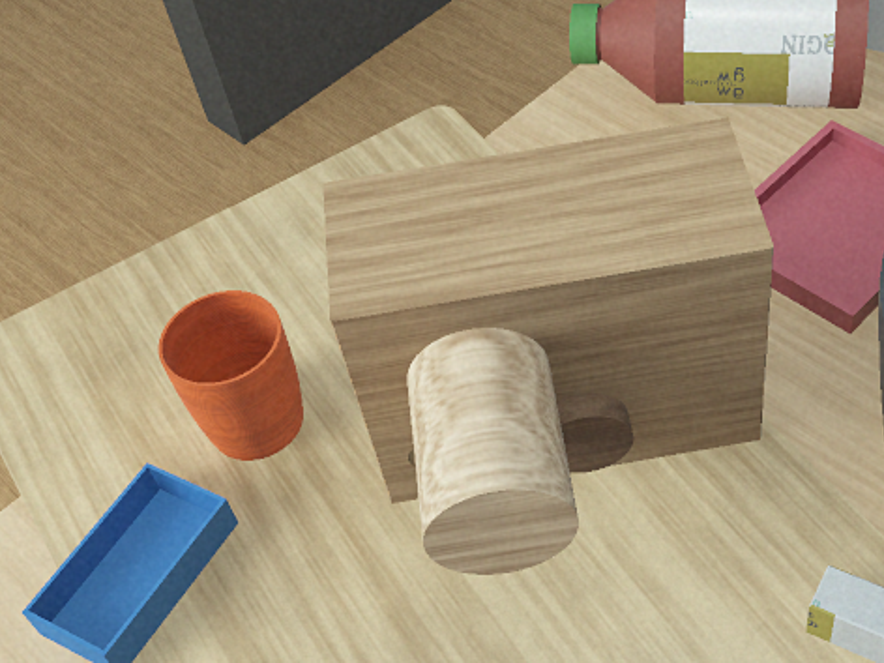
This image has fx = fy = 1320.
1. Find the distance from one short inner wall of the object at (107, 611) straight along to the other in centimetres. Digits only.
7.1
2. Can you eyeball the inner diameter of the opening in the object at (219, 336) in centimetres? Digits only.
4.6
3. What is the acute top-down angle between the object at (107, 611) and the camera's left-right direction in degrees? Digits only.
59
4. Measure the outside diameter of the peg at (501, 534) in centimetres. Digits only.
5.2
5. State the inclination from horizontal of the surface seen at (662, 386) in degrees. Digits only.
90
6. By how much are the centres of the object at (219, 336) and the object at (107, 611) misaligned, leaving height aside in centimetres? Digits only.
8.1
